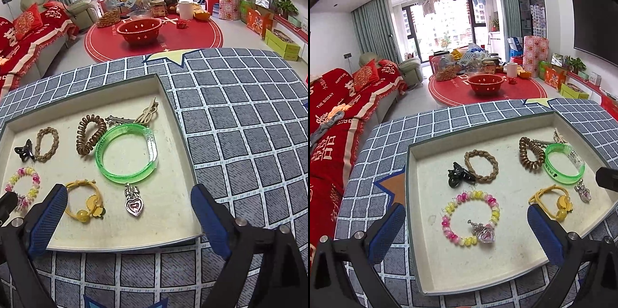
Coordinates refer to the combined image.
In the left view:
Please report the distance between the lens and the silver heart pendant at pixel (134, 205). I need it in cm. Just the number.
16.8

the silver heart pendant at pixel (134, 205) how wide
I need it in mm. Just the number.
18

